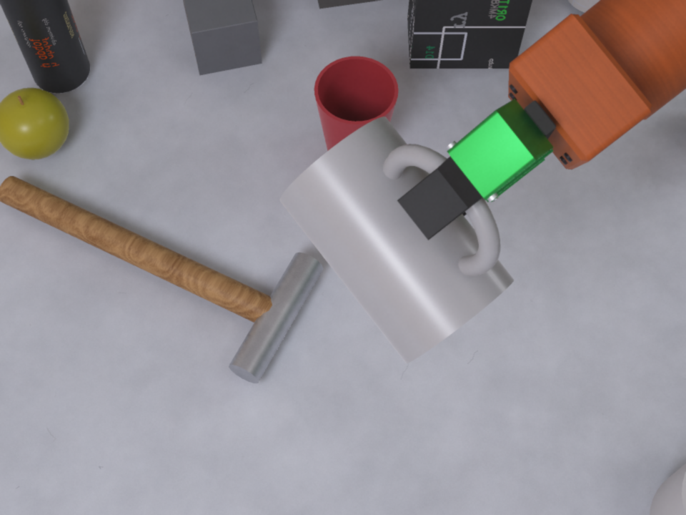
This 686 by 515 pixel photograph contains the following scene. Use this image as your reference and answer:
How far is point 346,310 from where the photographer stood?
0.797m

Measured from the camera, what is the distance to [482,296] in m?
0.452

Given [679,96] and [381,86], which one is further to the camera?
[679,96]

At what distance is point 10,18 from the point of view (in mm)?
806

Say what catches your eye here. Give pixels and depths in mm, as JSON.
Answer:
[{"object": "cup", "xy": [353, 96], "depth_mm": 844}, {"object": "mug", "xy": [389, 243], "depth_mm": 452}]

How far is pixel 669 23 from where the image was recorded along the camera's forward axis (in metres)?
0.422

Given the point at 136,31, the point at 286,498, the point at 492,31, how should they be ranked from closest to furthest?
1. the point at 286,498
2. the point at 492,31
3. the point at 136,31

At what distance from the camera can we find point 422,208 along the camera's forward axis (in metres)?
0.420

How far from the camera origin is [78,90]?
0.897 m

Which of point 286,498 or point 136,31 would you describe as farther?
point 136,31

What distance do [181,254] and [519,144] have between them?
46.0 cm

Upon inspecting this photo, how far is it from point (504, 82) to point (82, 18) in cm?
40.9

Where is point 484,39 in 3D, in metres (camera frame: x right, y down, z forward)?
(0.128, -0.196, 0.874)

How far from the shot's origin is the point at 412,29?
877 mm

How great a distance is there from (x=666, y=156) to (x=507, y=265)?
187 mm

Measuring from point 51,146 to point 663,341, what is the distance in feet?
1.769

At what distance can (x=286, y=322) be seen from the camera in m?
0.769

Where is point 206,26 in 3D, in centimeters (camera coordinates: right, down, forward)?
(-12.0, -20.3, 85.5)
